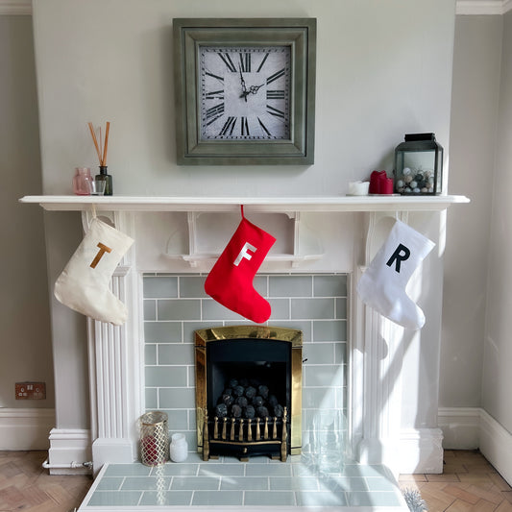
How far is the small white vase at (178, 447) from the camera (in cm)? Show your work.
Edges: (178, 432), (178, 462)
Physical size: about 13.1 cm
Apparent size = 462 - 432 = 30 px
Focal length: about 510 px
Distance = focal length * physical size / apparent size = 510 * 13.1 / 30 = 222.7 cm
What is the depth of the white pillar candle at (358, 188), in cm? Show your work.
Edges: (348, 188), (369, 188)
Physical size: about 8.2 cm
Apparent size = 369 - 348 = 21 px
Distance = focal length * physical size / apparent size = 510 * 8.2 / 21 = 199.1 cm
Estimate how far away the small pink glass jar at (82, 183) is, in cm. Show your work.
Edges: (82, 167), (82, 195)
Physical size: about 10.9 cm
Apparent size = 195 - 167 = 28 px
Distance = focal length * physical size / apparent size = 510 * 10.9 / 28 = 198.5 cm
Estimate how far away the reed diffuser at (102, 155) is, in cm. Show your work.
Edges: (99, 126), (103, 195)
Physical size: about 27.3 cm
Apparent size = sqrt((103 - 99)^2 + (195 - 126)^2) = 69 px
Distance = focal length * physical size / apparent size = 510 * 27.3 / 69 = 201.8 cm
